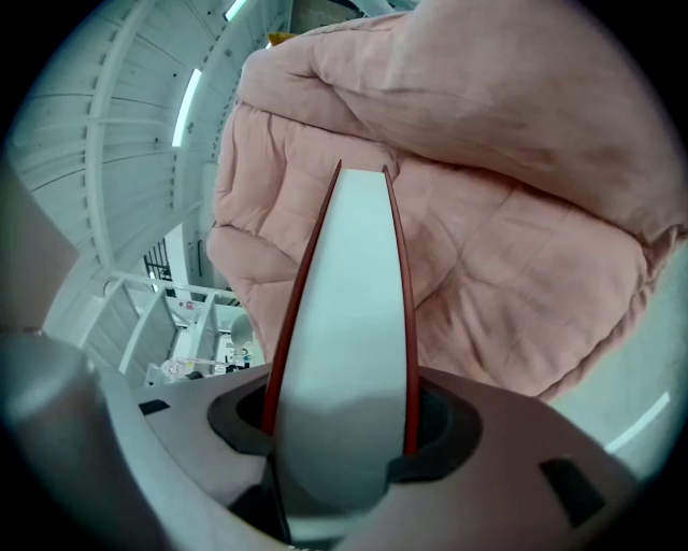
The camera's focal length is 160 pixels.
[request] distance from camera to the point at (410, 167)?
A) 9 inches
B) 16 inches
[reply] A)
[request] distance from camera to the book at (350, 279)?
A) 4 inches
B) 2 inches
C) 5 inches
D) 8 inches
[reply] A)
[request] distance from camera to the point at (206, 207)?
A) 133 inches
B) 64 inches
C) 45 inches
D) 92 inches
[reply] A)
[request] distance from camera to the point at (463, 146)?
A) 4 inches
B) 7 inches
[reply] A)
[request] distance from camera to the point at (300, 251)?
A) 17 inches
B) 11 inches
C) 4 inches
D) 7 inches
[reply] A)
